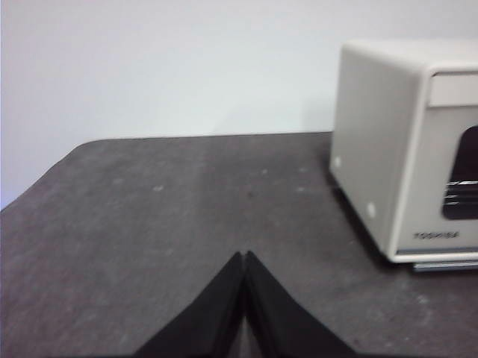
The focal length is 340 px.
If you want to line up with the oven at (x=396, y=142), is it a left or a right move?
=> right
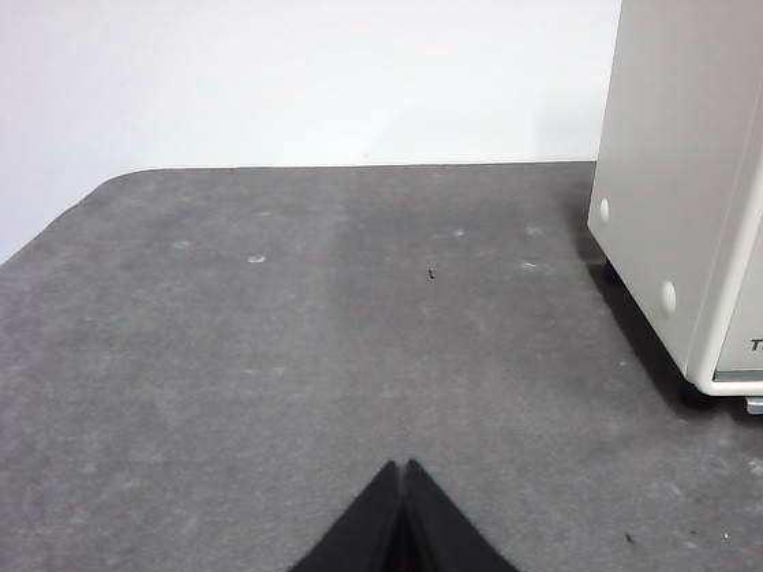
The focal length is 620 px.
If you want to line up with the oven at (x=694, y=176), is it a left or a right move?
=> right
